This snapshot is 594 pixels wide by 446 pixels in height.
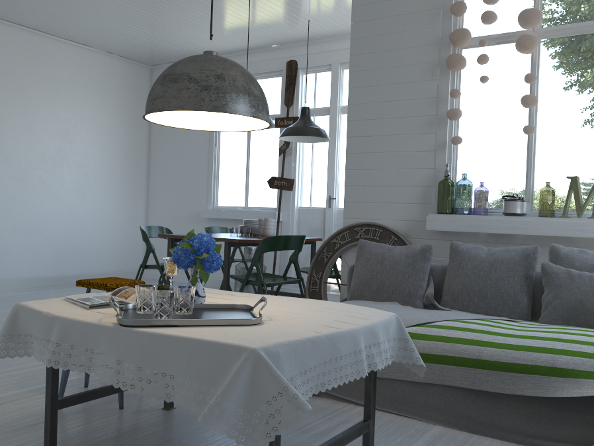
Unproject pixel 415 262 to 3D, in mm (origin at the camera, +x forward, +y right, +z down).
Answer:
(4344, 877, 292)

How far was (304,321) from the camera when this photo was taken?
2497 millimetres

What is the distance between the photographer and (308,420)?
10.9 feet

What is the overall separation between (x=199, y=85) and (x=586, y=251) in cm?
281

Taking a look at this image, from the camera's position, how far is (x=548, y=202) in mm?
11518

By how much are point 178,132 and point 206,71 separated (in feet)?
24.7

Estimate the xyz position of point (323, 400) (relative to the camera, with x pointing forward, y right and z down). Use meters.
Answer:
(3.72, 0.17, 1.13)

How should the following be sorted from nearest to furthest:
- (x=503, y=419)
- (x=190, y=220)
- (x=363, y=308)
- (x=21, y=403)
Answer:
(x=363, y=308) → (x=503, y=419) → (x=21, y=403) → (x=190, y=220)

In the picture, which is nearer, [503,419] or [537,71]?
[503,419]

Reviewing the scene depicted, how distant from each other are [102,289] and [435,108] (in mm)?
3119

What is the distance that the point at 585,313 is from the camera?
11.7 feet

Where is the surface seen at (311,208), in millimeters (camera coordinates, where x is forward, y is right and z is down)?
(8409, 214, -213)

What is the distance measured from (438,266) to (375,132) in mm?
1429

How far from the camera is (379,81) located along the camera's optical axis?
5190 millimetres

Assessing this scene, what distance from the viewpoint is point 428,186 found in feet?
16.1

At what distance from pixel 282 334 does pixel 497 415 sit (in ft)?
5.28

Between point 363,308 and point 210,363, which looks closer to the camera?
point 210,363

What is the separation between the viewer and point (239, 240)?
5.54 m

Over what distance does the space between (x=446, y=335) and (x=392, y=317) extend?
2.66ft

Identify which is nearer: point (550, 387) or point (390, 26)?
point (550, 387)

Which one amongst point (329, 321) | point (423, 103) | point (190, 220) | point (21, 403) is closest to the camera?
point (329, 321)

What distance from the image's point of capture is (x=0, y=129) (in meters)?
8.04

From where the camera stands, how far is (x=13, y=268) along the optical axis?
8.27 meters
